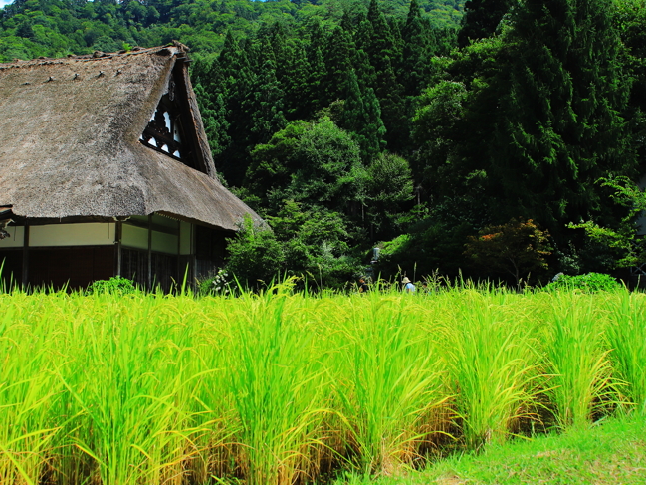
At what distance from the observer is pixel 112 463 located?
2.01 metres

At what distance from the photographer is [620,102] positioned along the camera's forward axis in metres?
15.3

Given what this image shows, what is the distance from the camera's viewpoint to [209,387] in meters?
2.57

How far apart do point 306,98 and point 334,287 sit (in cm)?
1914

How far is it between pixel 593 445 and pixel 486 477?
2.35ft

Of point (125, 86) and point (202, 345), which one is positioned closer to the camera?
point (202, 345)

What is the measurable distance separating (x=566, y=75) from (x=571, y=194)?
9.59 feet

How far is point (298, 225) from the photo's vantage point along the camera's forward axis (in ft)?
49.3

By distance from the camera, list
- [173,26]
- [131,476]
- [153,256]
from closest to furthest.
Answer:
[131,476]
[153,256]
[173,26]

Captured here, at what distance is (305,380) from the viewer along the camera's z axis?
2.57m

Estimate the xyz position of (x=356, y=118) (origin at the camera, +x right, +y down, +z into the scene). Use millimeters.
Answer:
(1596, -5995, 28208)

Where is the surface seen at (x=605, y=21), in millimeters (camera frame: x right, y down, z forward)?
(7149, -5616, 15135)

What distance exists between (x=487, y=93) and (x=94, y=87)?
34.9ft

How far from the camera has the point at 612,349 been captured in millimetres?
3895

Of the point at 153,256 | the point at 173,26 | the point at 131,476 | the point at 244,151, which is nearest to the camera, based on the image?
the point at 131,476

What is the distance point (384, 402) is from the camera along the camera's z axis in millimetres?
2714

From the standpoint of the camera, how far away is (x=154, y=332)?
108 inches

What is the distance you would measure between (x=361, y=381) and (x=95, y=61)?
47.1 feet

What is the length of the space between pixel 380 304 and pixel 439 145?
17.2m

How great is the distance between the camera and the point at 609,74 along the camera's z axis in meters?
15.0

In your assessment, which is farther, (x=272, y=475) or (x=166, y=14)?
(x=166, y=14)

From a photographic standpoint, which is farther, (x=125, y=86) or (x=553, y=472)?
(x=125, y=86)

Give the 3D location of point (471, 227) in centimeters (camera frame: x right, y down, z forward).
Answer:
(447, -46, 1801)
